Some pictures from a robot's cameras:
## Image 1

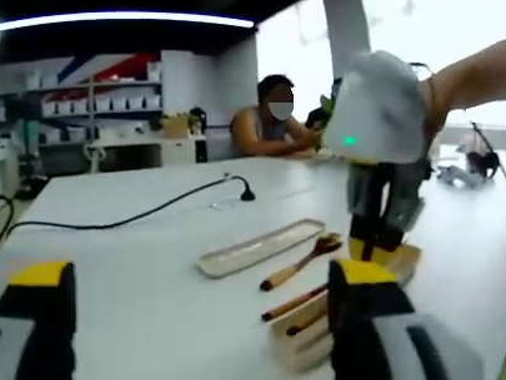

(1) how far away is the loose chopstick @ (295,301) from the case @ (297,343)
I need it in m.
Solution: 0.06 metres.
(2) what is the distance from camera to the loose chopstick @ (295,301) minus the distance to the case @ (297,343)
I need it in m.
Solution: 0.06 metres.
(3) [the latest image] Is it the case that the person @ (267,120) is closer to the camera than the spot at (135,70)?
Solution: Yes.
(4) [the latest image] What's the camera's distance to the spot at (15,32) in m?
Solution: 2.51 metres.
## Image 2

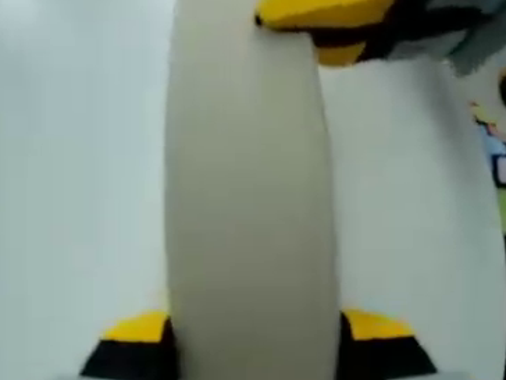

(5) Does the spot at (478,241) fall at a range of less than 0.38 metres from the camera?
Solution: Yes.
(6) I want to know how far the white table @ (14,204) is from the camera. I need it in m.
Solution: 0.13 metres.
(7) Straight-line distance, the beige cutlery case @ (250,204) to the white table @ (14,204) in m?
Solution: 0.15 metres.
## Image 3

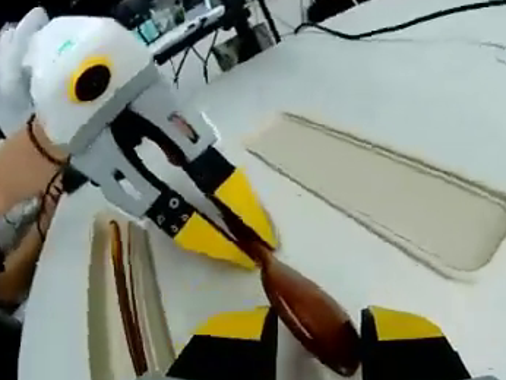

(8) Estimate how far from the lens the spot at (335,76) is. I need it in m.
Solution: 0.32 metres.
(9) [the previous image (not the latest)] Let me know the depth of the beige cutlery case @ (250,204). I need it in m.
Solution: 0.09 metres.
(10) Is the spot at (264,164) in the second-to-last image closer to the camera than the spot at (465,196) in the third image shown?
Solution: Yes.
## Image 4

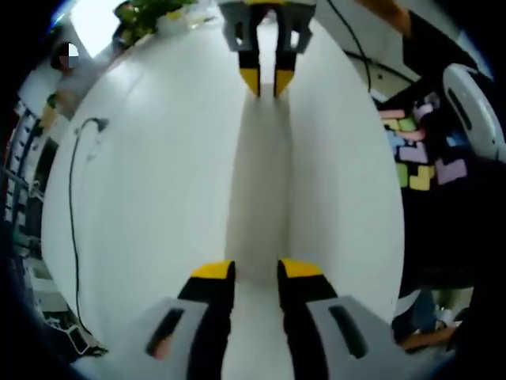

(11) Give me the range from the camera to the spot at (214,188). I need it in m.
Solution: 0.18 metres.
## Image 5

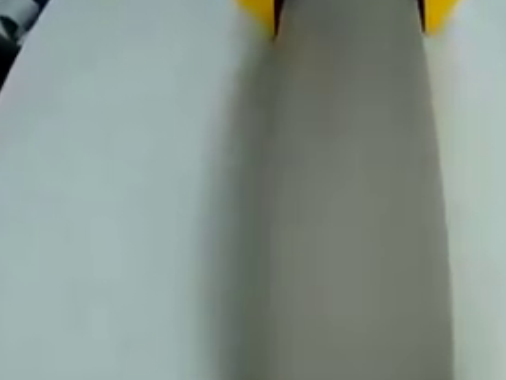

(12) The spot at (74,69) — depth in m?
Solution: 0.22 metres.
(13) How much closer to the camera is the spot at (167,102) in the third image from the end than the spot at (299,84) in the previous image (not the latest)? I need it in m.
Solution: 0.05 metres.
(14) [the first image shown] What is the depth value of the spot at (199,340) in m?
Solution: 0.21 metres.
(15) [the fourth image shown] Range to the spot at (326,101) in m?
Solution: 0.22 metres.
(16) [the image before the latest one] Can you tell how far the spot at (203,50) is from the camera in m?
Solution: 0.31 metres.
